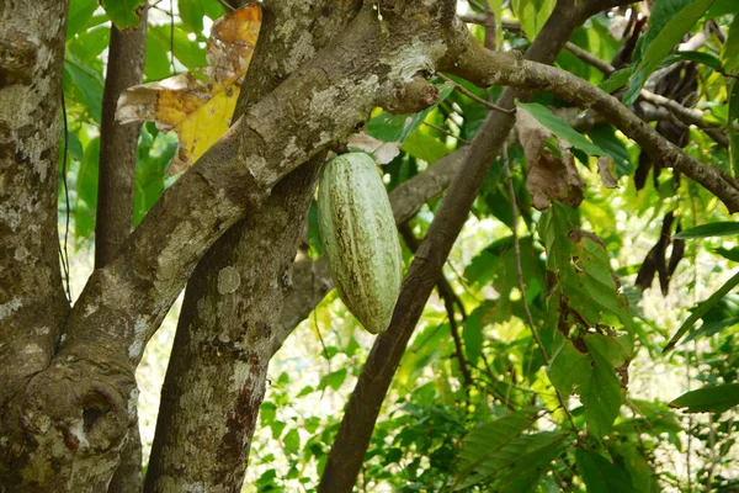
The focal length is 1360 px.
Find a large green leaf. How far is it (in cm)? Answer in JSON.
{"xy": [581, 270], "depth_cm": 140.4}
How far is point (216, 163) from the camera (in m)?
1.171
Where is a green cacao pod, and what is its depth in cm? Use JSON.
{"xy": [360, 238], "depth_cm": 119.7}
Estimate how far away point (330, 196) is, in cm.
120.6
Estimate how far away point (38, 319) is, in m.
1.188
